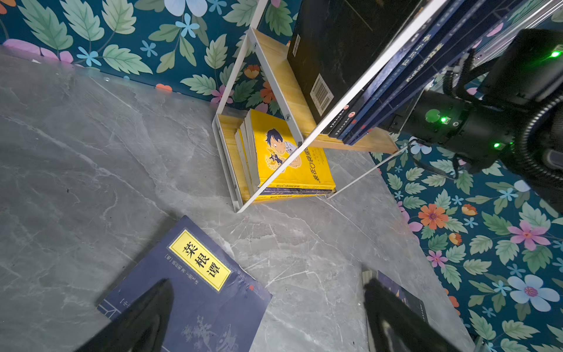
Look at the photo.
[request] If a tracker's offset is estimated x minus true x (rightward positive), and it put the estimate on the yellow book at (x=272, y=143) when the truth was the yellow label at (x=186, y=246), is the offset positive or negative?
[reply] Positive.
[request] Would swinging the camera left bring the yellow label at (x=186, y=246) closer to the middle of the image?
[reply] Yes.
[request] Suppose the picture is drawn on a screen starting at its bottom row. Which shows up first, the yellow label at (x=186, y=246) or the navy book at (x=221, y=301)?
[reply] The navy book.
